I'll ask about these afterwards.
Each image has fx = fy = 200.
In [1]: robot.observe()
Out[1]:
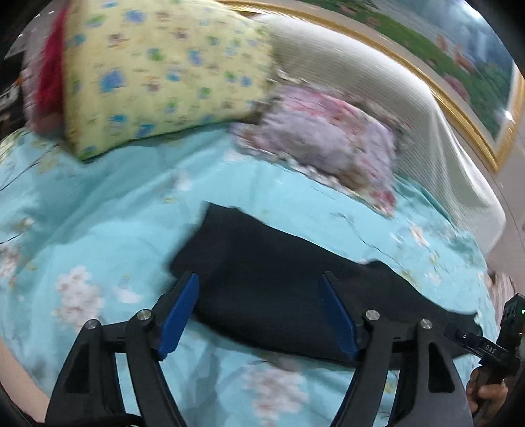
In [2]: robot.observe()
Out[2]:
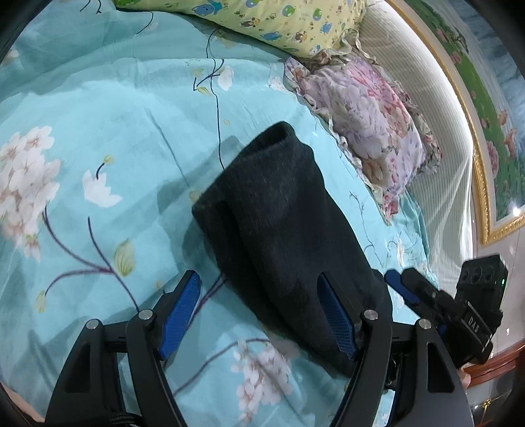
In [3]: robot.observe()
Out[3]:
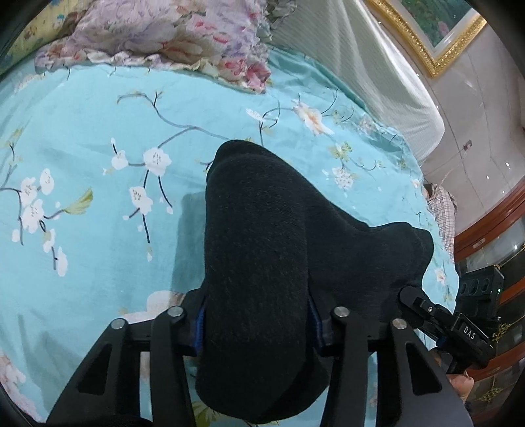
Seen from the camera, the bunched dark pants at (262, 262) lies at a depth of 83 mm.
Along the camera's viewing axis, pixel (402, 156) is 549 mm out.
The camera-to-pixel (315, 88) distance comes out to 395 mm.
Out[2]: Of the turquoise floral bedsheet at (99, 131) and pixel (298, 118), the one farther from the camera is pixel (298, 118).
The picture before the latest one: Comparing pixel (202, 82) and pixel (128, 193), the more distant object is pixel (202, 82).
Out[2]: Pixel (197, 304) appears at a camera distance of 103 mm.
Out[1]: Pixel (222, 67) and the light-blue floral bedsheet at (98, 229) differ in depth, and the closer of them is the light-blue floral bedsheet at (98, 229).
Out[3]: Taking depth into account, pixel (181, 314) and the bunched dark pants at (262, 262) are 40 mm apart.
